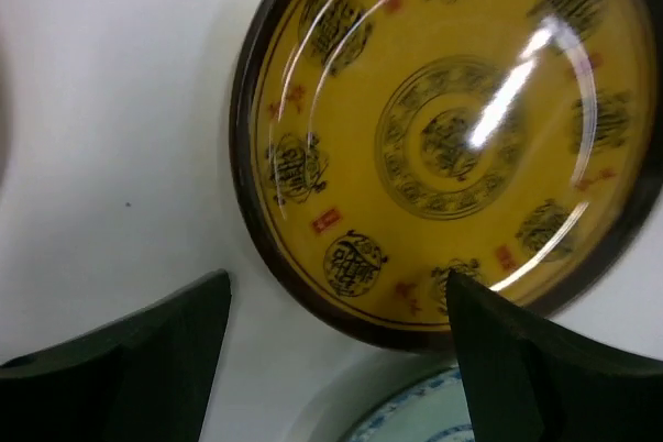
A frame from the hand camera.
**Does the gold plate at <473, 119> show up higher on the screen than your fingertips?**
Yes.

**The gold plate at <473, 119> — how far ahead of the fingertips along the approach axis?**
The gold plate at <473, 119>: 4.3 centimeters.

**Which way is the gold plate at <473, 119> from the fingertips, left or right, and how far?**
Looks like 4.8 centimeters to the right.

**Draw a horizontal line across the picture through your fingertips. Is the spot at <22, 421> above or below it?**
The spot at <22, 421> appears below the fingertips in the picture.

